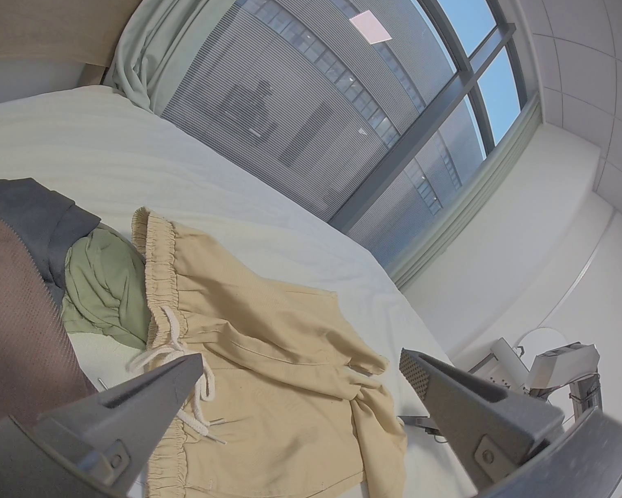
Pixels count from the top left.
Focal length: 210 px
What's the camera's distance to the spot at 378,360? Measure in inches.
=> about 12.8 inches
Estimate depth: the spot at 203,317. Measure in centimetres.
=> about 18.4 centimetres
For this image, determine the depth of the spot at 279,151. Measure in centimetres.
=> about 114.8 centimetres
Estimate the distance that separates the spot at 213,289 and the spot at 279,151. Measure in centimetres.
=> about 113.9 centimetres
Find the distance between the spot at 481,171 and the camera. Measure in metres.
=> about 1.518 metres
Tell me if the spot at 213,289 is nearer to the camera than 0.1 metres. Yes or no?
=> no
